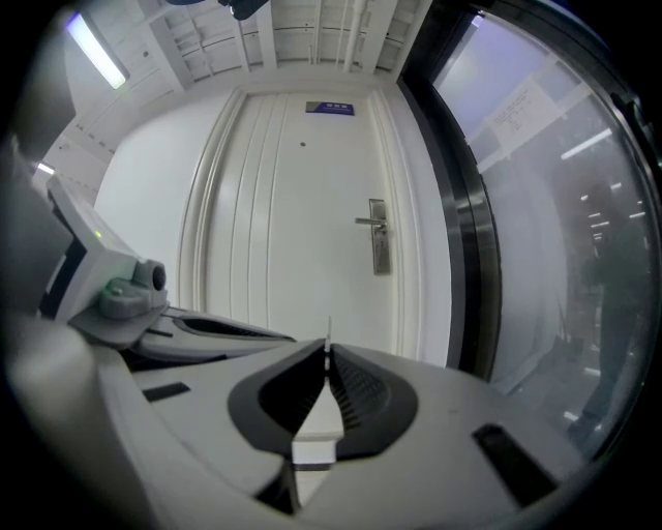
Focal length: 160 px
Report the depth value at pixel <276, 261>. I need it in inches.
23 inches
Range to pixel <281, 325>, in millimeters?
562 millimeters
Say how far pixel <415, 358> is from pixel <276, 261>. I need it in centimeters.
70 centimeters
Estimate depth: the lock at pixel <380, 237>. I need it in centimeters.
62 centimeters
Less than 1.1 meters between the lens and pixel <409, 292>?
Yes
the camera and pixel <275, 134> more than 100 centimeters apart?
No
